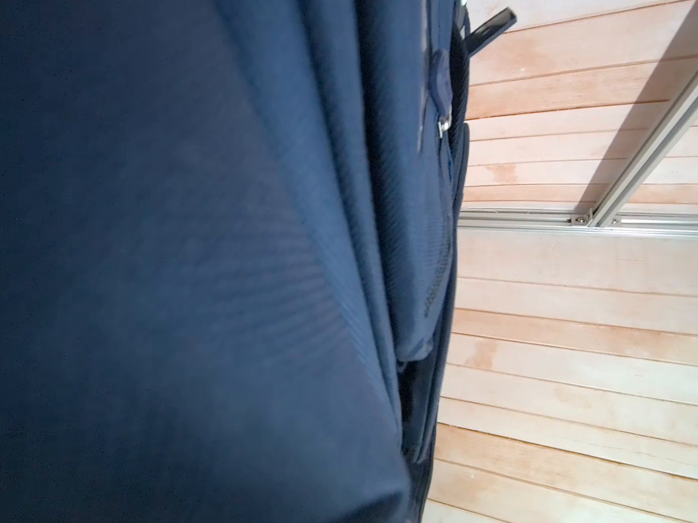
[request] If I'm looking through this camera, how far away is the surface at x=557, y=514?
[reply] It's 0.617 m away.
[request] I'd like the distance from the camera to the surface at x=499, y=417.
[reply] The surface at x=499, y=417 sits about 0.695 m away.
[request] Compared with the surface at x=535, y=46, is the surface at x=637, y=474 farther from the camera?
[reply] yep
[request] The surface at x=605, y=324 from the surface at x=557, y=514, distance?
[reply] Best guess: 0.360 m.
